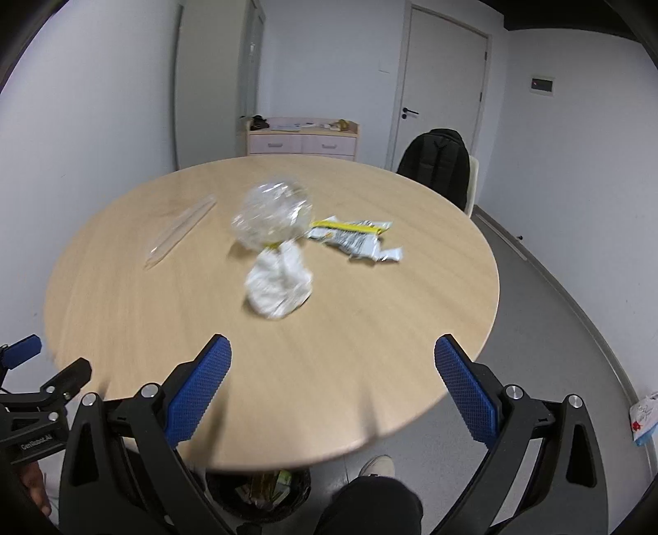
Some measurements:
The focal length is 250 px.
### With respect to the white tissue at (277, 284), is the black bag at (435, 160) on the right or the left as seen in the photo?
right

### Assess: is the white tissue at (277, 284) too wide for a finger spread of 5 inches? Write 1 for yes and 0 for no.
0

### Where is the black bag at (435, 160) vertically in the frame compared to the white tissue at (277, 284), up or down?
up

